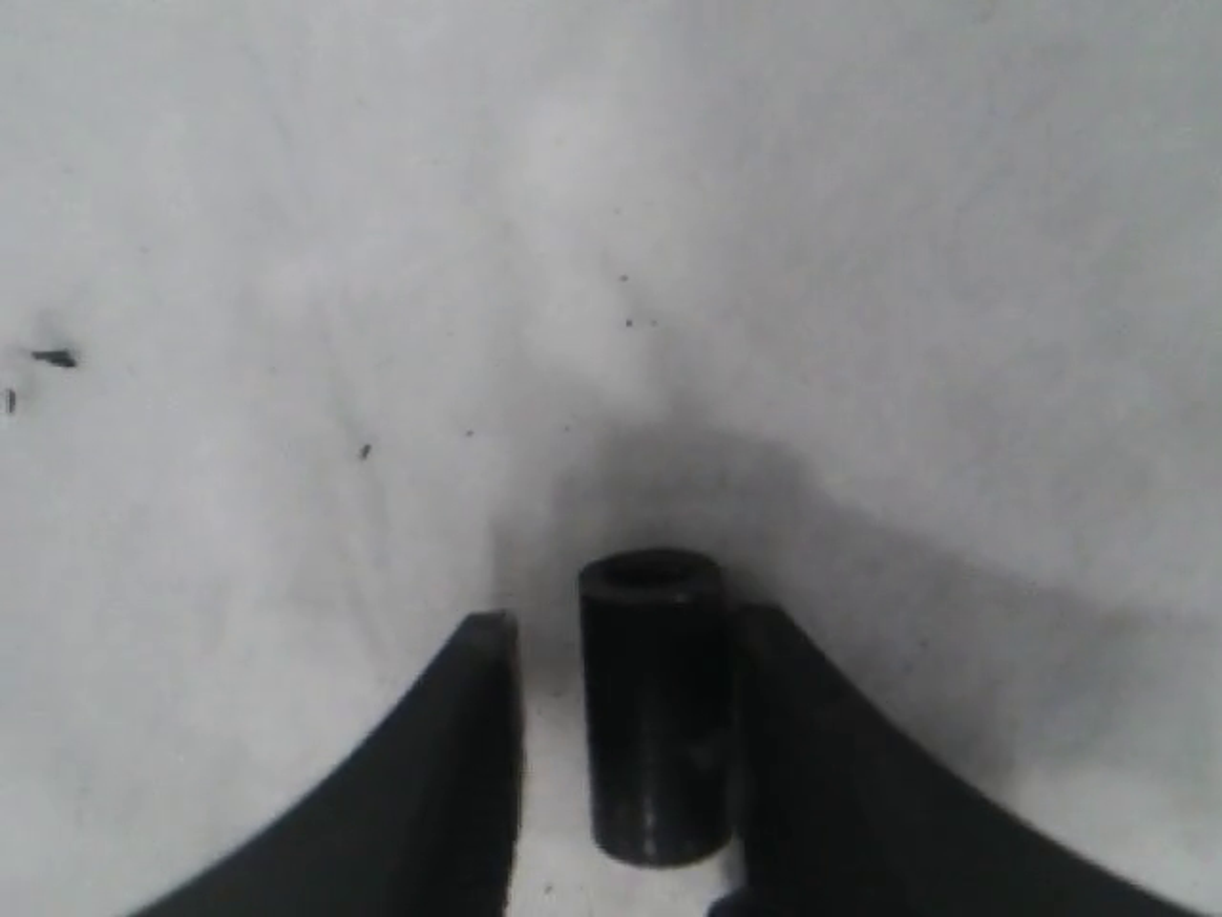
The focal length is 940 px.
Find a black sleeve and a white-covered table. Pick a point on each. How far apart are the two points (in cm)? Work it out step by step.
Black sleeve: at (655, 736), depth: about 10.6 cm
White-covered table: at (862, 230), depth: about 11.4 cm
Offset across the image: about 6.3 cm
Depth offset = 11.4 - 10.6 = 0.8 cm
Distance = sqrt(offset across the image^2 + depth offset^2) = sqrt(6.3^2 + 0.8^2) = 6.4 cm
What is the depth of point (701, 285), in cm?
11.7
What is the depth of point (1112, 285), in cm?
11.0
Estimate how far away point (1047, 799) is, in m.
0.121
